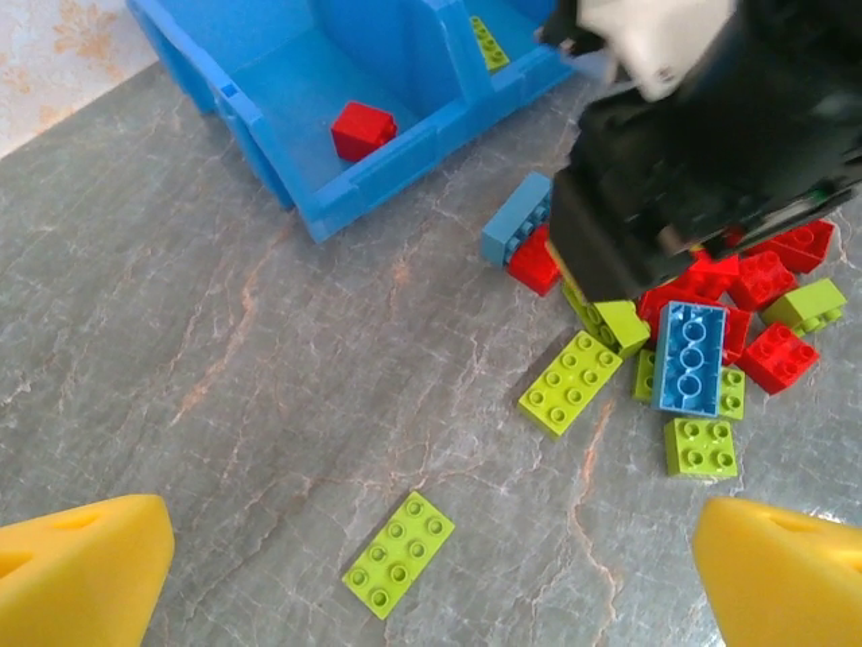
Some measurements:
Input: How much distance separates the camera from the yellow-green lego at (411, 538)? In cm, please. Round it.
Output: 30 cm
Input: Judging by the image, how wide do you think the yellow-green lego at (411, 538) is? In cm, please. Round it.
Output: 3 cm
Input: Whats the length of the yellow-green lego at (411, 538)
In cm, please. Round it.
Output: 6 cm
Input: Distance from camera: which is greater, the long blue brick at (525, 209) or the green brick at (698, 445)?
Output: The long blue brick
